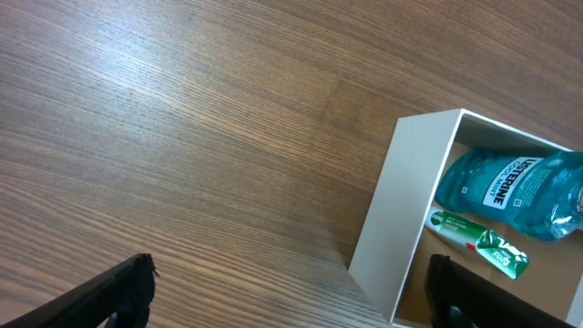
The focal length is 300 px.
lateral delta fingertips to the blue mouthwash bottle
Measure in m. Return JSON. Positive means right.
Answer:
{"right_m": 0.189}
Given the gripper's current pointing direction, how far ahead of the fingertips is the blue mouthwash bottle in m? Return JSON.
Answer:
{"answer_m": 0.137}
